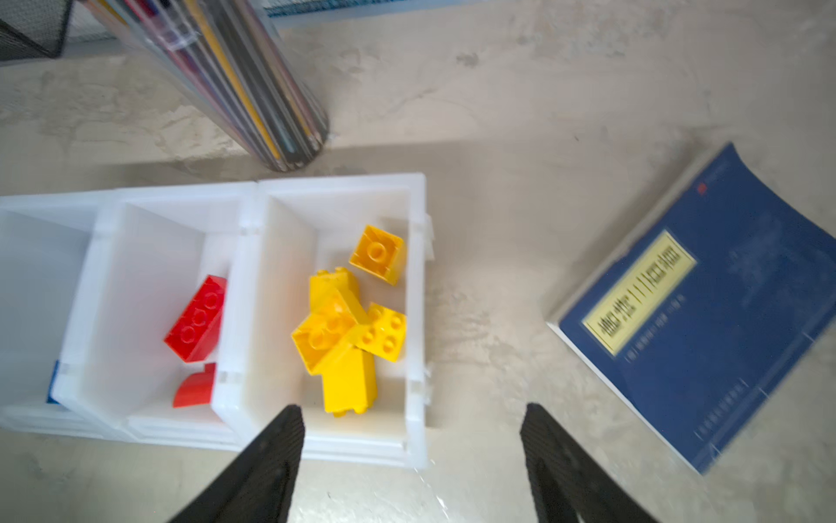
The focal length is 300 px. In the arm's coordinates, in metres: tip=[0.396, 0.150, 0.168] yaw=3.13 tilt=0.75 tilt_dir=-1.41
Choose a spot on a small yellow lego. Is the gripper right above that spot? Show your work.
Small yellow lego: at (379, 256)
Spot straight below the gripper: (440, 377)
Gap right in the picture ~ -0.043 m
Gap up in the picture ~ 0.086 m
Picture right, in the arm's axes = (cos(yaw), sin(yaw)) = (cos(3.13), sin(3.13)) = (-1.000, 0.012)
Picture up, in the arm's axes = (-sin(yaw), cos(yaw)) = (-0.012, -1.000)
Move = gap right * picture right + gap up * picture up = -0.043 * (-1.000, 0.012) + 0.086 * (-0.012, -1.000) = (0.042, -0.087) m
Goal = tip + move = (0.396, 0.150) + (0.042, -0.087) = (0.438, 0.063) m
Length of the move = sqrt(0.042**2 + (-0.087)**2) = 0.097 m
Lined up (within 0.02 m)? 0.097 >= 0.02, so no
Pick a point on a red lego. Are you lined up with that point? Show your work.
Red lego: at (193, 336)
Spot straight below the gripper: (440, 377)
Gap right in the picture ~ -0.211 m
Gap up in the picture ~ 0.032 m
Picture right, in the arm's axes = (cos(yaw), sin(yaw)) = (cos(3.13), sin(3.13)) = (-1.000, 0.012)
Picture up, in the arm's axes = (-sin(yaw), cos(yaw)) = (-0.012, -1.000)
Move = gap right * picture right + gap up * picture up = -0.211 * (-1.000, 0.012) + 0.032 * (-0.012, -1.000) = (0.211, -0.035) m
Goal = tip + move = (0.396, 0.150) + (0.211, -0.035) = (0.607, 0.115) m
Length of the move = sqrt(0.211**2 + (-0.035)**2) = 0.214 m
Lined up (within 0.02 m)? 0.214 >= 0.02, so no
